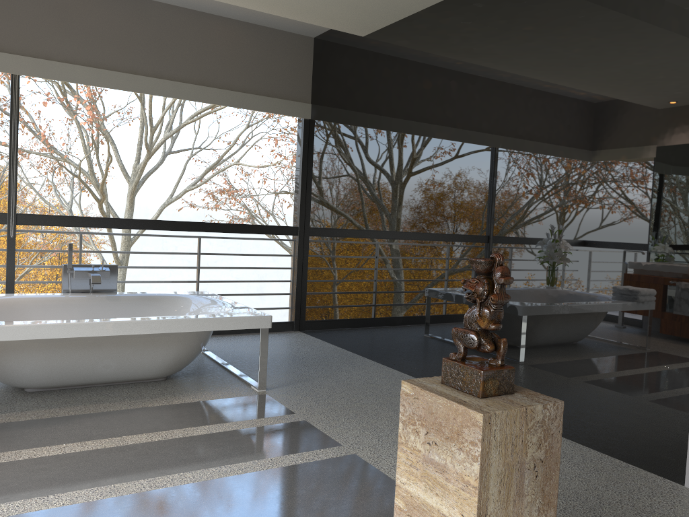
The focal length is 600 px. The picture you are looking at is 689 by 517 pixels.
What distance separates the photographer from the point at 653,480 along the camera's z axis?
2.81 metres

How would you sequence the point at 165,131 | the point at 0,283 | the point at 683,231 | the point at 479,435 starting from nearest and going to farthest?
the point at 479,435, the point at 683,231, the point at 0,283, the point at 165,131

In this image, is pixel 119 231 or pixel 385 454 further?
pixel 119 231

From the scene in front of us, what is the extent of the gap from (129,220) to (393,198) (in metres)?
2.35

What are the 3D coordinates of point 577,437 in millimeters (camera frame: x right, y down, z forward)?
(1276, 1011, 3267)

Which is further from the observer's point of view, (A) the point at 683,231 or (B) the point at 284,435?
(B) the point at 284,435

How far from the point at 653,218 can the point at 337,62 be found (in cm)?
353

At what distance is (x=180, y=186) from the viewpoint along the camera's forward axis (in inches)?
282

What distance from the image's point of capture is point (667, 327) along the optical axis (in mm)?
2850

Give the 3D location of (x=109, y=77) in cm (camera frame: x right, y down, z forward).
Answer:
(-200, -149, 507)

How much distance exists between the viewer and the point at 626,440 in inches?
119

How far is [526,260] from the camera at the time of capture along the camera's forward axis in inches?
142

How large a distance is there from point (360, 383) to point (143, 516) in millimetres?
2217

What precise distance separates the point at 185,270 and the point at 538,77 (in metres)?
4.91

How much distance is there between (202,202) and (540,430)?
6.38 m

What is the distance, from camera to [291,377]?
4.32m

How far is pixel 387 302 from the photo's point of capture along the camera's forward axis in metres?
4.84

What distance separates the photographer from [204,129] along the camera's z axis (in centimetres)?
754

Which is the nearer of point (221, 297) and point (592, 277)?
point (592, 277)

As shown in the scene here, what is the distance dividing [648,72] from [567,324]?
137 cm

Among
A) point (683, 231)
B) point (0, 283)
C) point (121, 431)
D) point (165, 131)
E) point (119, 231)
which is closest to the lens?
point (683, 231)

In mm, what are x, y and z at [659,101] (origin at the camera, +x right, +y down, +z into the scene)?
(1533, -733, 2907)

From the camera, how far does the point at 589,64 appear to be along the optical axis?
3250mm
